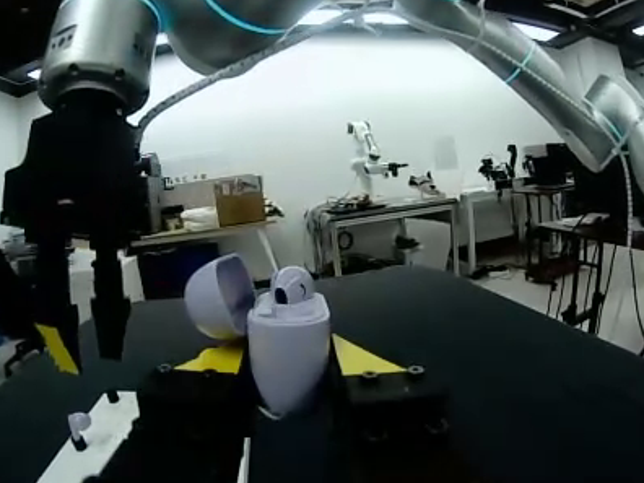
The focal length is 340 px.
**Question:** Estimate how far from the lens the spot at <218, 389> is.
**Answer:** Roughly 0.3 feet from the viewpoint.

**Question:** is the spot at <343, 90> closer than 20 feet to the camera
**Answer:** yes

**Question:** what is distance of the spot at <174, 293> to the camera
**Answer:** About 8.5 feet.

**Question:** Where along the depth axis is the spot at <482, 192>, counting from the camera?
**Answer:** Somewhere near 8.8 feet.

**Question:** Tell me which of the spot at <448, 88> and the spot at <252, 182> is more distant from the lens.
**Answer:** The spot at <448, 88> is the more distant one.

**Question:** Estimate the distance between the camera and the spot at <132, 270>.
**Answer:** Maybe 6.7 feet.

